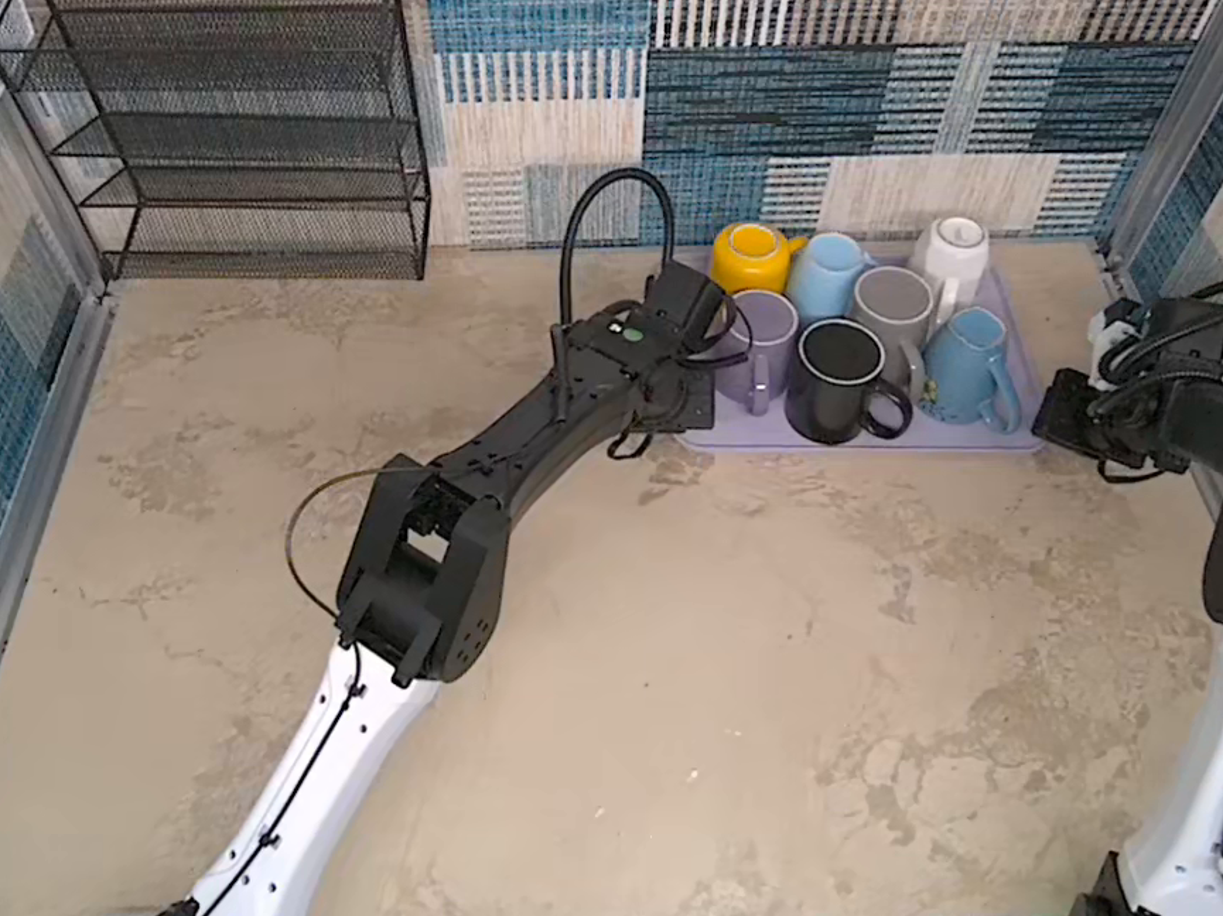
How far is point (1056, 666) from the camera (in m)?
0.922
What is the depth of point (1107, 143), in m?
1.171
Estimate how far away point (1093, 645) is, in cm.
93.6
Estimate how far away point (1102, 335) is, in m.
1.006
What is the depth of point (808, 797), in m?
0.851
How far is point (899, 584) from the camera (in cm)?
97.1
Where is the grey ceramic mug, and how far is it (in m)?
(899, 303), 1.030 m
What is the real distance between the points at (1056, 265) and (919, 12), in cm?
36.0
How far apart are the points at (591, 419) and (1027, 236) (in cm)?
75.6
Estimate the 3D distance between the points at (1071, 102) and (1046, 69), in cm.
5.7
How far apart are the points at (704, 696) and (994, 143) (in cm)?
68.1
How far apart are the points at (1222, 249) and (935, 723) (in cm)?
58.7
